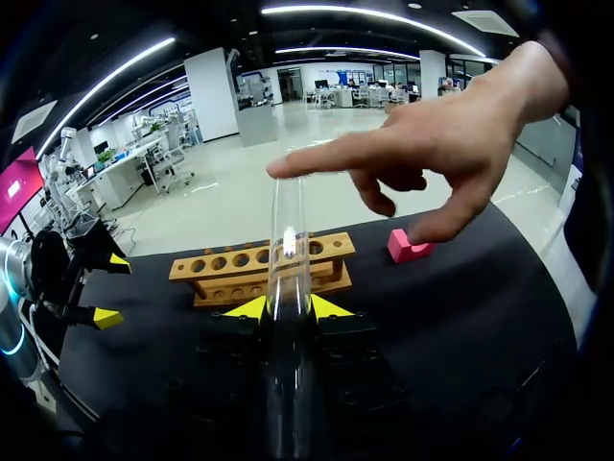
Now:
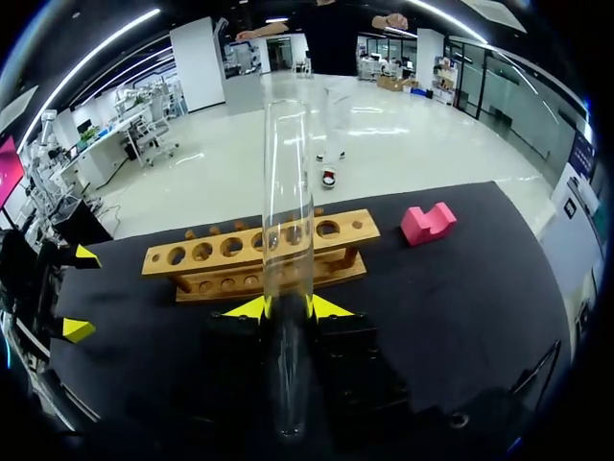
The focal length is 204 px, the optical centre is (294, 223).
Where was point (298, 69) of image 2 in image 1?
[309, 99]
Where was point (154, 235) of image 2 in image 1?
[176, 254]
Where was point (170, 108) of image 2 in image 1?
[185, 136]
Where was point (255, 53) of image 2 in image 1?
[267, 83]
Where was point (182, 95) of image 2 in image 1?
[197, 124]
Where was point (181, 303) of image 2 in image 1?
[198, 307]
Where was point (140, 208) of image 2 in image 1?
[156, 233]
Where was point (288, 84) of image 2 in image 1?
[299, 115]
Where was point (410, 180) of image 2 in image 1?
[418, 205]
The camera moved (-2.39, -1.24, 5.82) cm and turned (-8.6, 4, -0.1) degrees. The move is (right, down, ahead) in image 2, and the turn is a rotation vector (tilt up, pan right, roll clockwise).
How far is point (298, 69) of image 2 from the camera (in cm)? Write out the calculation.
Same point in image 1: (309, 99)
Lens distortion: too large to triangulate
Depth ≈ 480.3 cm
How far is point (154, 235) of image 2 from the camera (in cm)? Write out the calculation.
Same point in image 1: (176, 254)
Lens distortion: too large to triangulate
Depth ≈ 30.0 cm
